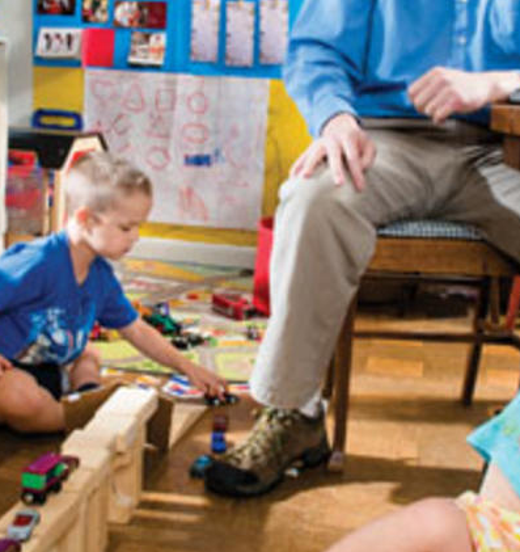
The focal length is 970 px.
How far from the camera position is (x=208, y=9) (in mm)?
3686

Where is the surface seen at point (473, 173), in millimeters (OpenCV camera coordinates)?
(408, -196, 1891)

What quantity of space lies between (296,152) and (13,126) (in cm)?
117

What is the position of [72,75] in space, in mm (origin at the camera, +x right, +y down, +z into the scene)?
(-755, -808, 3863)

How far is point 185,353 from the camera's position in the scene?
261cm

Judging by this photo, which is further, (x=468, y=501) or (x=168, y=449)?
(x=168, y=449)

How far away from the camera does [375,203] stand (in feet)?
5.86

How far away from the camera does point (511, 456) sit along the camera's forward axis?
148 cm

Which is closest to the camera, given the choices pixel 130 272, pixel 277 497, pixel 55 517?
pixel 55 517

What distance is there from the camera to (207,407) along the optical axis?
2196 millimetres

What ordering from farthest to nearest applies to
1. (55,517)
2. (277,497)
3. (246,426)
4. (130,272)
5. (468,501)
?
(130,272), (246,426), (277,497), (468,501), (55,517)

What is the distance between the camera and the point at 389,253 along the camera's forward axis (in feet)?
5.93

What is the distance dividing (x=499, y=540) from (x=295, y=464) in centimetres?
51

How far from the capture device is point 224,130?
149 inches

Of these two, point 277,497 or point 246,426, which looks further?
point 246,426

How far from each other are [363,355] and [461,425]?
53 centimetres

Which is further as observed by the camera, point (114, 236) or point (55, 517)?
point (114, 236)

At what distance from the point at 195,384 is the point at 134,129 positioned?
6.66 ft

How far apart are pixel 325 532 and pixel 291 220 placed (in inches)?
20.6

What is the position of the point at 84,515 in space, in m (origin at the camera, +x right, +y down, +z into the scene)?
(-0.24, 0.33, 1.36)

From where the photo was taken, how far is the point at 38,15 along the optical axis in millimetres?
3824

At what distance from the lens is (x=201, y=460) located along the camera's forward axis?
184 cm

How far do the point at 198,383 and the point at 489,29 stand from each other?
3.02 feet
